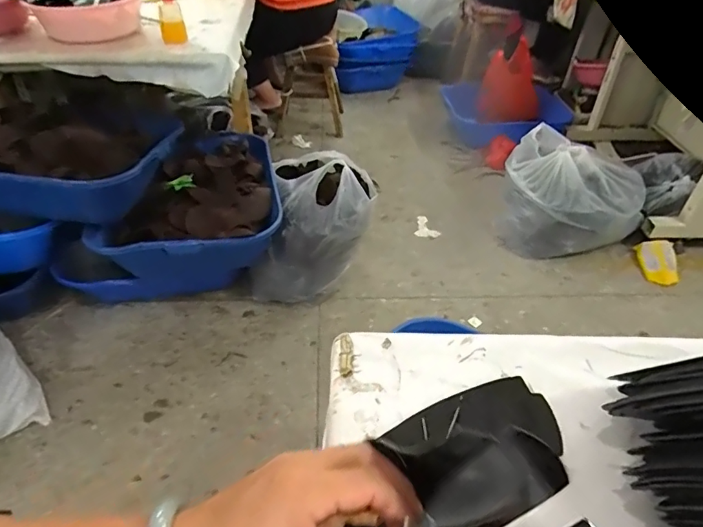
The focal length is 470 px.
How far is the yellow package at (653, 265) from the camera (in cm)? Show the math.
Endpoints: (659, 240), (659, 285)
Real span ~ 15.5 cm
Span in the image = 285 - 240 = 45 px
Distance = focal length * real span / span in the image = 470 * 15.5 / 45 = 161.9 cm
